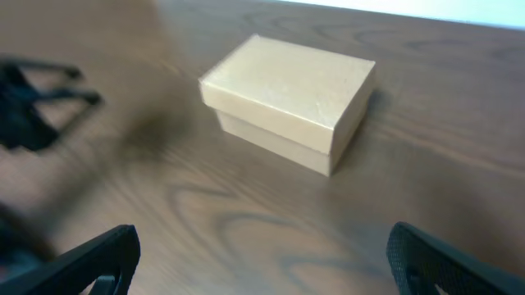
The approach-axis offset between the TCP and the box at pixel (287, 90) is 25.6 cm.
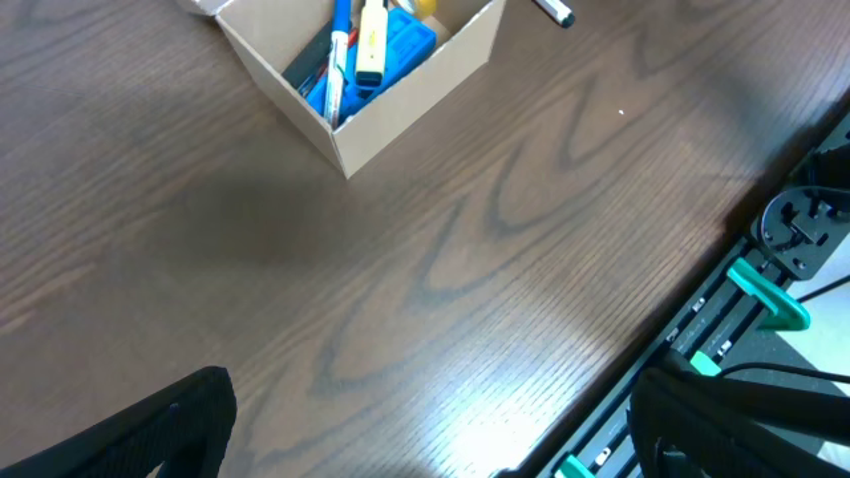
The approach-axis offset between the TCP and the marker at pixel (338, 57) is 34.9 cm.
